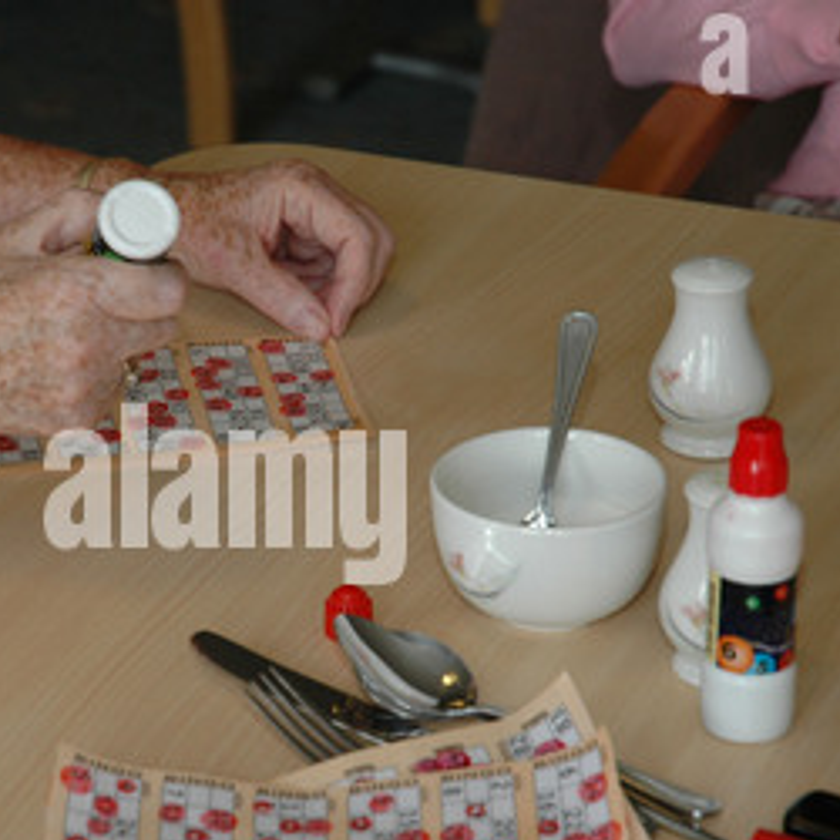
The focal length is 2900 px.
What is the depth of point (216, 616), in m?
1.14
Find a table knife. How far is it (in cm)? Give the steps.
Pixel: (310, 690)
Opposite edges: (193, 640), (421, 734)
Span in pixels = sqrt((421 - 193)^2 + (734 - 640)^2) = 247 px
Physical span ≈ 9.2 cm
Distance from the camera = focal length * physical span / span in pixels = 2900 * 9.2 / 247 = 108.0 cm
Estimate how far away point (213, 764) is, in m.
1.06
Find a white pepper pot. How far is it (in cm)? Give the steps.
Pixel: (710, 361)
Opposite edges: (703, 458), (717, 257)
Span in pixels = sqrt((717 - 703)^2 + (458 - 257)^2) = 201 px
Physical span ≈ 8.5 cm
Distance from the camera = focal length * physical span / span in pixels = 2900 * 8.5 / 201 = 122.6 cm
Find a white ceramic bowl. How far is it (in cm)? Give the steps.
Pixel: (562, 552)
Opposite edges: (435, 522), (660, 532)
Span in pixels = sqrt((660 - 435)^2 + (532 - 522)^2) = 225 px
Physical span ≈ 8.5 cm
Distance from the camera = focal length * physical span / span in pixels = 2900 * 8.5 / 225 = 109.6 cm
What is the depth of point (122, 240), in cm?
112.6
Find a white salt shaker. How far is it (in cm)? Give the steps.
Pixel: (690, 582)
Opposite edges: (680, 677), (707, 472)
Span in pixels = sqrt((707 - 680)^2 + (677 - 472)^2) = 207 px
Physical span ≈ 7.7 cm
Distance from the camera = focal length * physical span / span in pixels = 2900 * 7.7 / 207 = 107.9 cm
